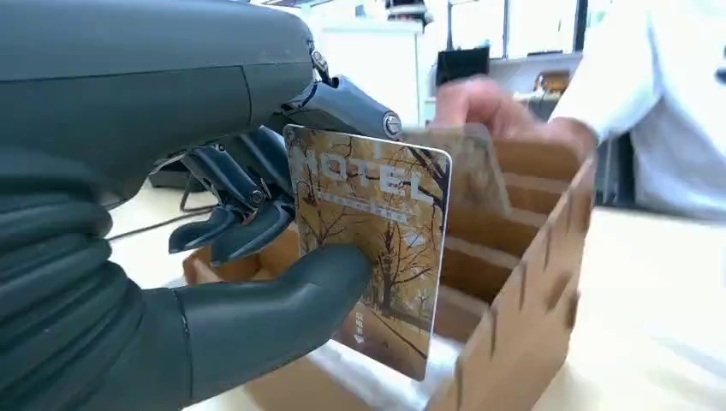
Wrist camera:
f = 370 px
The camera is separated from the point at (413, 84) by 530 mm.
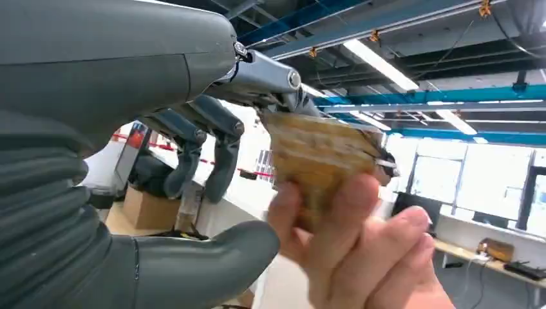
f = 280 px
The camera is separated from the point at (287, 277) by 348 mm.
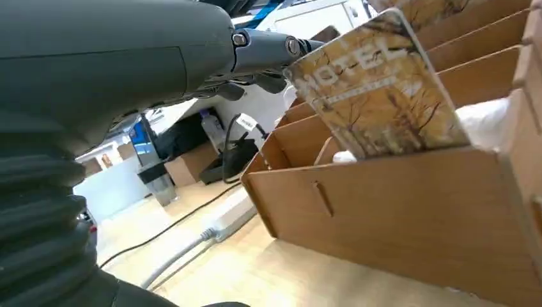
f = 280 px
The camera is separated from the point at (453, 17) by 153 mm.
